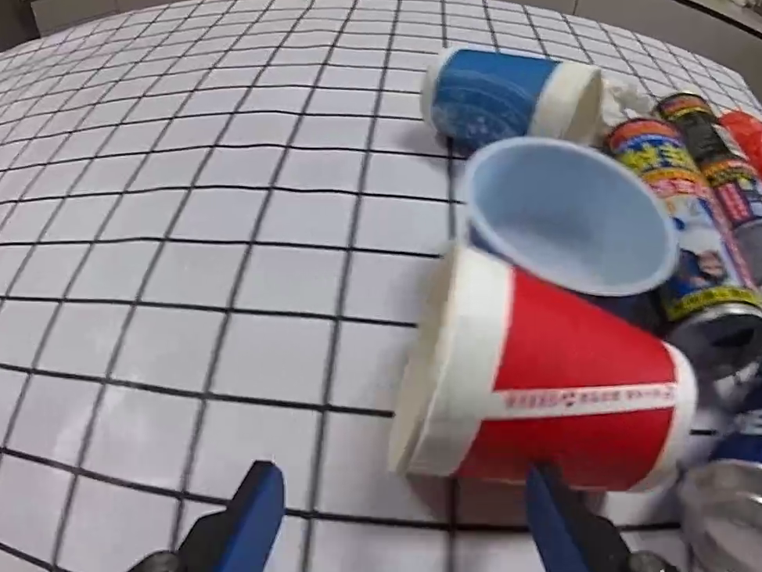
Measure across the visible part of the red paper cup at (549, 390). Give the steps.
Real span ≈ 5.2 cm
Endpoints: (521, 481), (579, 298)
Apparent span = sqrt((579 - 521)^2 + (481 - 298)^2) = 192 px
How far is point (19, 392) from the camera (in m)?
0.164
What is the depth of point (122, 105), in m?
0.288
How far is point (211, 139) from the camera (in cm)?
25.8
